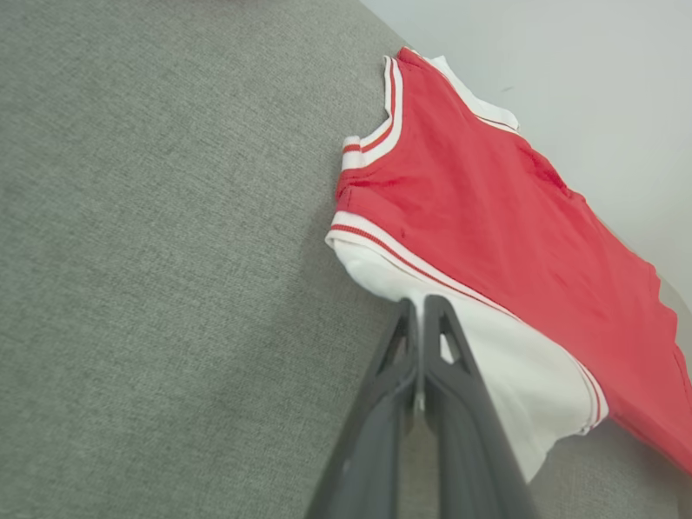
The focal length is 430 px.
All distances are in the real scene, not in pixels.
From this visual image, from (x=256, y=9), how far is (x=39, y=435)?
0.266 m

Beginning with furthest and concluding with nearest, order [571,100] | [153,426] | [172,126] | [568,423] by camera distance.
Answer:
[571,100] → [172,126] → [568,423] → [153,426]

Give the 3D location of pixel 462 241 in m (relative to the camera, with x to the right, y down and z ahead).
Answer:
(0.075, -0.012, 0.268)

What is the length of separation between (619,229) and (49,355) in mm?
868

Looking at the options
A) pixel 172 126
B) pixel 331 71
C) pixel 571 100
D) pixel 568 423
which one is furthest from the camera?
pixel 571 100

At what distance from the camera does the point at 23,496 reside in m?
0.127

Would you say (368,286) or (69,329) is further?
(368,286)

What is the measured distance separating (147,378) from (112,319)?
2.4 centimetres

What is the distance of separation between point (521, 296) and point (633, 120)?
1.786 feet

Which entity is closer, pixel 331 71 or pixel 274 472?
pixel 274 472

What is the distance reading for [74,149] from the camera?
184 mm

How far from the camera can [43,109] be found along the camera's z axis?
0.610ft

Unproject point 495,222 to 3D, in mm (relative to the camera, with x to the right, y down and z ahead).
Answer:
(108, -28, 298)

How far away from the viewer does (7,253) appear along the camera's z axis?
0.157m

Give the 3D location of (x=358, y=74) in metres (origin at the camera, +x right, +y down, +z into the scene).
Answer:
(0.011, -0.136, 0.327)

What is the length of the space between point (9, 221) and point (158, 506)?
10.9 centimetres

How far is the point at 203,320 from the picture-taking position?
6.98 inches

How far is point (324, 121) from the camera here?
270mm

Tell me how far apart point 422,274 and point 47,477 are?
16.6 centimetres

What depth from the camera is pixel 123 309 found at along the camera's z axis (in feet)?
0.543

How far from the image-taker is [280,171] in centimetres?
23.1

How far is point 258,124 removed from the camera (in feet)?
0.784

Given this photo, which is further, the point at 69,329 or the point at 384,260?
the point at 384,260
